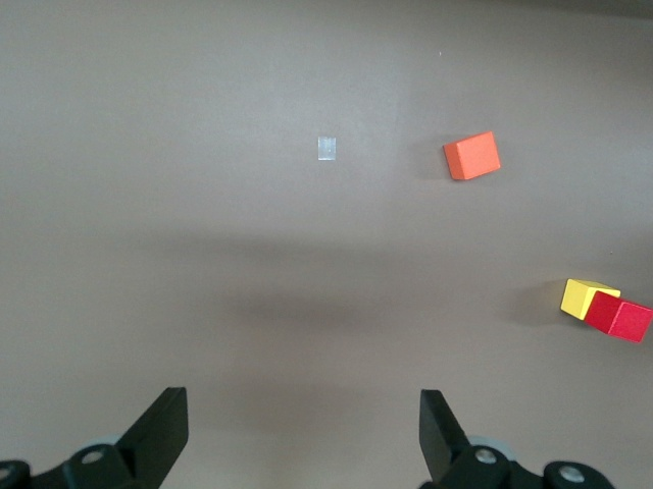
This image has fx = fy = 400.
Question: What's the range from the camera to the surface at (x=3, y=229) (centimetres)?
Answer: 52.5

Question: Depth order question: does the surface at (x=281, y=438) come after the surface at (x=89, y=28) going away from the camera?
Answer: yes

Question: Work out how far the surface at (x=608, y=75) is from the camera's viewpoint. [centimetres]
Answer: 54.0

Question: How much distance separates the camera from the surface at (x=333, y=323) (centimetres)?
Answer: 58.1

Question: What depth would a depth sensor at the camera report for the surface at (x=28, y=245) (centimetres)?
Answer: 53.0

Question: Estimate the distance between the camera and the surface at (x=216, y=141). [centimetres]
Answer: 52.2

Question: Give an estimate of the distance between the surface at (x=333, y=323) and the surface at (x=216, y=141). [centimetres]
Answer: 30.2

